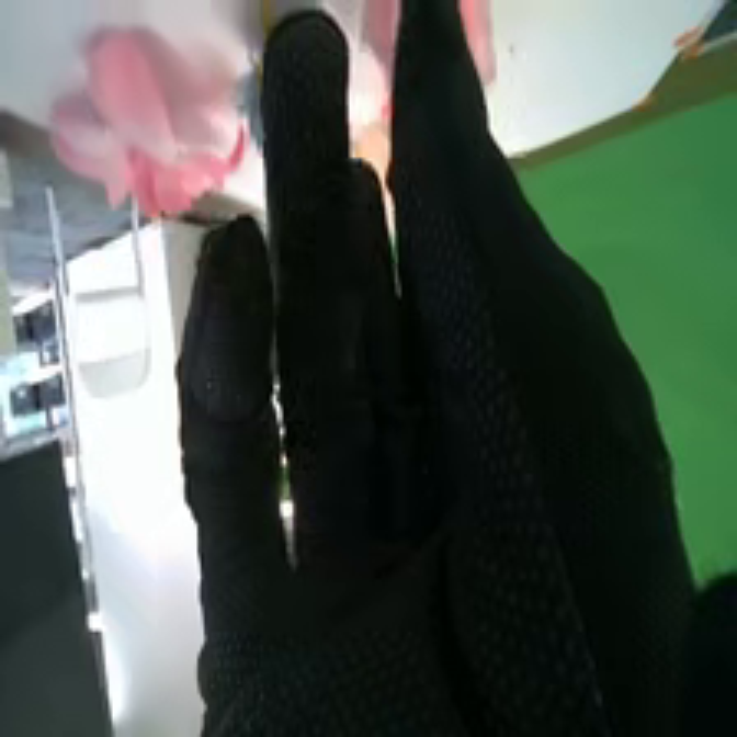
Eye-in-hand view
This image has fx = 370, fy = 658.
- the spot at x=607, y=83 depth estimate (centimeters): 24.9
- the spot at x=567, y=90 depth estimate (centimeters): 24.2
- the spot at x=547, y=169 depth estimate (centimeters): 41.9
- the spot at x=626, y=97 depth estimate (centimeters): 27.9
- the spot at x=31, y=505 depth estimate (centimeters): 58.2
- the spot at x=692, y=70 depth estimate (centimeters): 26.9
